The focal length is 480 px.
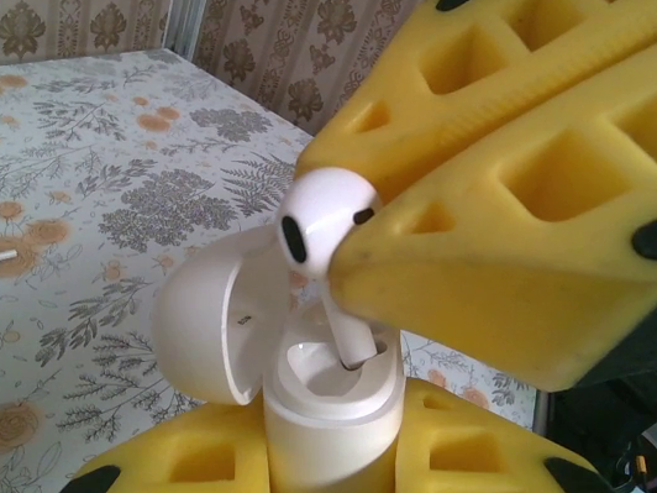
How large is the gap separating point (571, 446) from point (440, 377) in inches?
5.09

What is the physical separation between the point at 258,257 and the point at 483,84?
0.04m

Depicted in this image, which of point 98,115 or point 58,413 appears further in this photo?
point 98,115

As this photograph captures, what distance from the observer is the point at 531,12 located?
0.222ft

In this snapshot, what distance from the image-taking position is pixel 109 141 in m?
0.53

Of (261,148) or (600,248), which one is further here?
(261,148)

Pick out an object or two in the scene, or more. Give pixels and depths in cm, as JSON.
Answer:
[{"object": "upright charging case", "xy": [331, 418], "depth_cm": 6.3}, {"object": "table", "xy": [69, 131], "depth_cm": 51.3}]

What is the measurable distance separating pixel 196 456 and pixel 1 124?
0.54 meters

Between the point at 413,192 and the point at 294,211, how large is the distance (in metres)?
0.01

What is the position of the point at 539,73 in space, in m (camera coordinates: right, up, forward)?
(0.027, 0.022, 0.060)

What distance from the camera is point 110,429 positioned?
0.30 m

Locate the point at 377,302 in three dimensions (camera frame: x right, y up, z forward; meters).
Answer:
(0.007, -0.007, 0.065)

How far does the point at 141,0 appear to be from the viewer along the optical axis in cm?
73.5

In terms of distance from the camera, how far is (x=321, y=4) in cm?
72.0

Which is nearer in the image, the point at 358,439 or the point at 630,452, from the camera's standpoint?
the point at 358,439

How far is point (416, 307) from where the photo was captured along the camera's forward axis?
64 mm

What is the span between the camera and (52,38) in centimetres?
64.1

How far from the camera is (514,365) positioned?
0.07m
